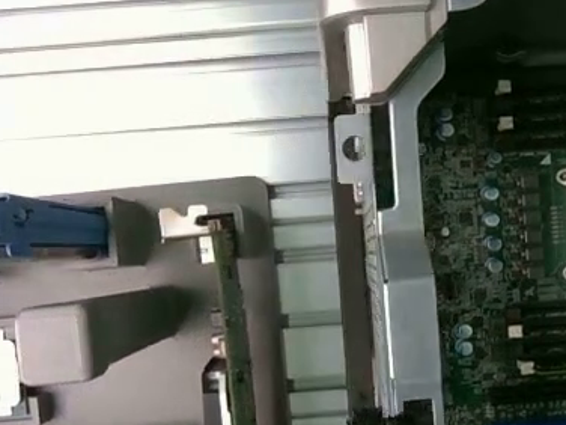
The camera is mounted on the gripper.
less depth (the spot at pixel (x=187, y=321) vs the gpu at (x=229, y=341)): the gpu at (x=229, y=341)
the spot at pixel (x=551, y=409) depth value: 322 mm
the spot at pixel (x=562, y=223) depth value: 329 mm
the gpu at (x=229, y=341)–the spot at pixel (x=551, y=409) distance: 193 mm
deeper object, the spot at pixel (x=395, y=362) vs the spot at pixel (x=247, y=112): the spot at pixel (x=247, y=112)
